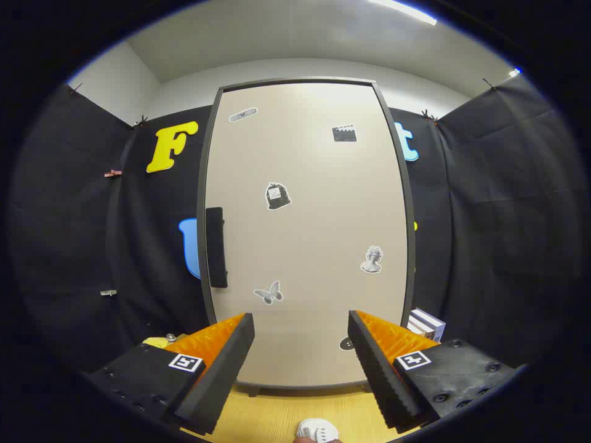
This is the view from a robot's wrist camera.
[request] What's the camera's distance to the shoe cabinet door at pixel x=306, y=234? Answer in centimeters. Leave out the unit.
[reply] 31.1
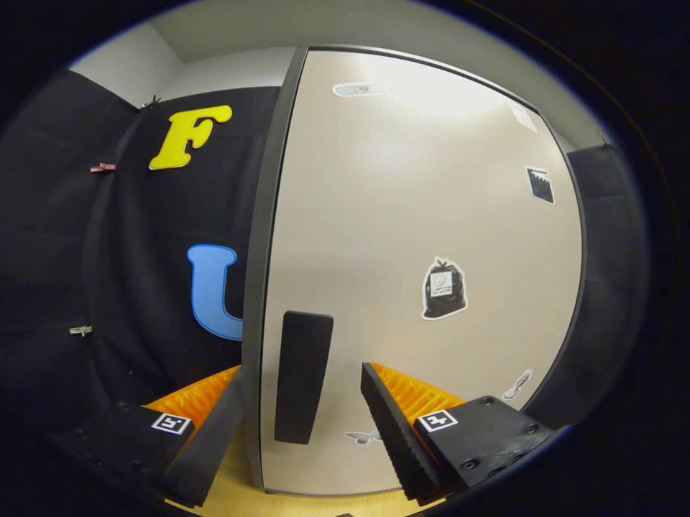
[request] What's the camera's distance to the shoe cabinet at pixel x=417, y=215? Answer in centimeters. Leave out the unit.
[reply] 16.8
